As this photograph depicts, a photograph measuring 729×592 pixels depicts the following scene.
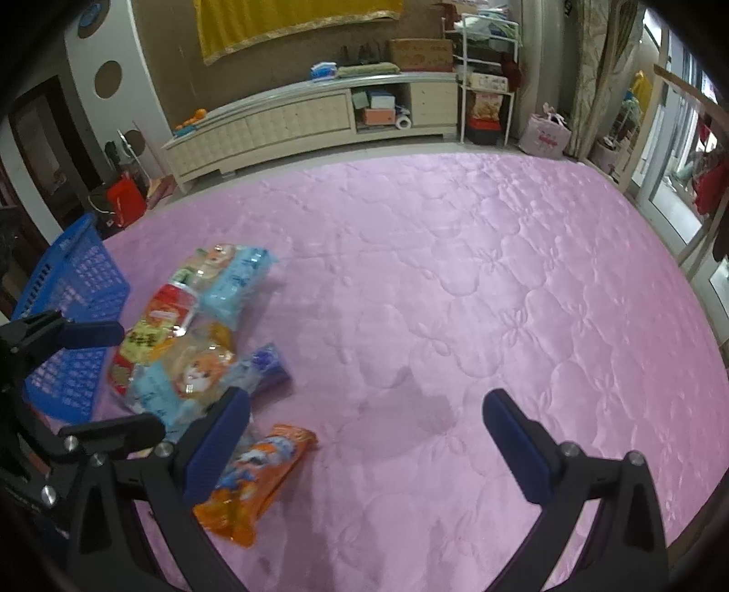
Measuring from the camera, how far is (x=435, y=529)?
0.133 m

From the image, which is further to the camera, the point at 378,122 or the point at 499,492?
the point at 378,122

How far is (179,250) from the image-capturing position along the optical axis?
329 millimetres

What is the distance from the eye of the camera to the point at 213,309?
0.215 metres

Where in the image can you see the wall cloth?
(291, 23)

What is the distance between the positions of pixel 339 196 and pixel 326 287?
0.500 ft

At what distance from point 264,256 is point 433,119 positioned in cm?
151.3

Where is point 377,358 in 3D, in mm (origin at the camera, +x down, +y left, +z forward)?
(37, -8, 210)

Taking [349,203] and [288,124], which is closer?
[349,203]

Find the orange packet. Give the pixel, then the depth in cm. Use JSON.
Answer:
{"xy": [255, 482], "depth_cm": 11.4}

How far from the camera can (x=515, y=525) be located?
12.4 centimetres

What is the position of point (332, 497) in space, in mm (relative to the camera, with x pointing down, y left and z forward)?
(125, 22, 153)

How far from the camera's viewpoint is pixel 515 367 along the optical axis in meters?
0.191

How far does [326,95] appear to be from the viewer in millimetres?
1105

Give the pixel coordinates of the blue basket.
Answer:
[74,296]

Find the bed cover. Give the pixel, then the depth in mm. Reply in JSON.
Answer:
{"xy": [455, 282], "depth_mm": 243}

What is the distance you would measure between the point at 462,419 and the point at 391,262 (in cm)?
15.7

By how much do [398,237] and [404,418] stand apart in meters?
0.184

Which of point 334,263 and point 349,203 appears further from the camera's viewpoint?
point 349,203

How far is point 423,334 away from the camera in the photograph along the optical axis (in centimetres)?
21.8

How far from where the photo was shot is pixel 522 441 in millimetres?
72
